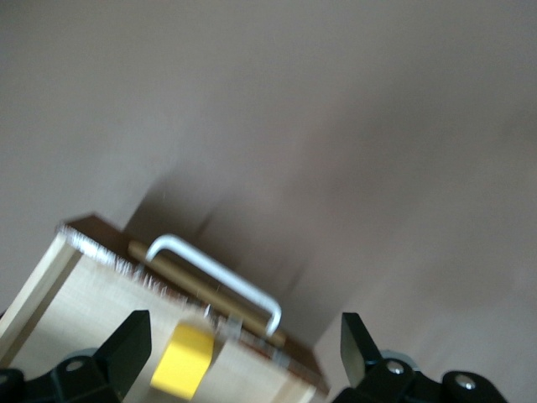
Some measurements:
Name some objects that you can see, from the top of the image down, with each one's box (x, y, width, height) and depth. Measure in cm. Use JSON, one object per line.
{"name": "wooden drawer box", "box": [0, 216, 328, 187], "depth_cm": 38.0}
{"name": "yellow block", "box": [151, 323, 63, 77], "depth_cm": 35.9}

